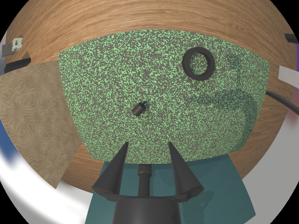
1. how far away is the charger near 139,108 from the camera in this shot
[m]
about 0.323 m
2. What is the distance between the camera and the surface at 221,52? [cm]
about 25.0 cm
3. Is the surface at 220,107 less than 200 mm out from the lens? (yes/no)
no
